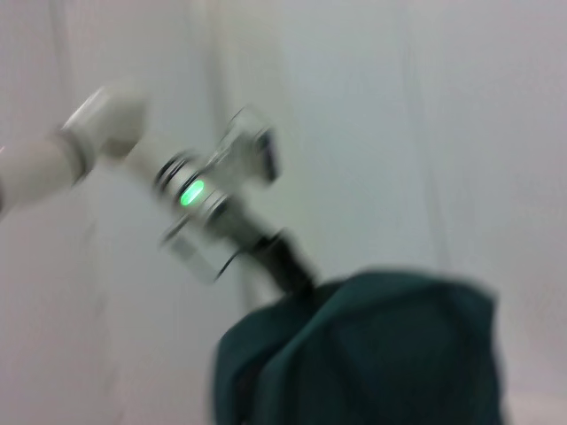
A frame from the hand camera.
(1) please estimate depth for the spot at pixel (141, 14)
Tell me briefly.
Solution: Somewhere near 1494 mm.
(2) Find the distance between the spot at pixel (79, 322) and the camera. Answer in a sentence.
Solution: The camera is 1463 mm from the spot at pixel (79, 322).
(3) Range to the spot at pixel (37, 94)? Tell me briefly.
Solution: Approximately 1458 mm.
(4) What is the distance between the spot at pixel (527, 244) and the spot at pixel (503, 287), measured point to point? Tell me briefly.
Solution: roughly 70 mm
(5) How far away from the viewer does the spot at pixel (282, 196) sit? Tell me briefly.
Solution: Depth: 1142 mm.
